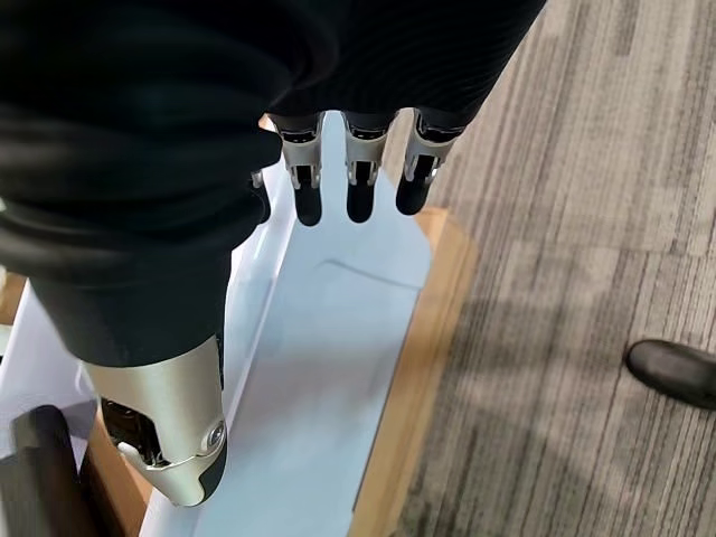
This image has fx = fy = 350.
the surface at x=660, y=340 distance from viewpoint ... 46 centimetres.
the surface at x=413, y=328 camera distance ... 45 centimetres.
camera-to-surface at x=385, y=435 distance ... 45 centimetres.
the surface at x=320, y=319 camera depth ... 28 centimetres.
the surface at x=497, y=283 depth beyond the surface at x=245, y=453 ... 33 centimetres.
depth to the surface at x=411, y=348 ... 46 centimetres.
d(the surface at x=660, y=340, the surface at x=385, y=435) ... 38 centimetres.
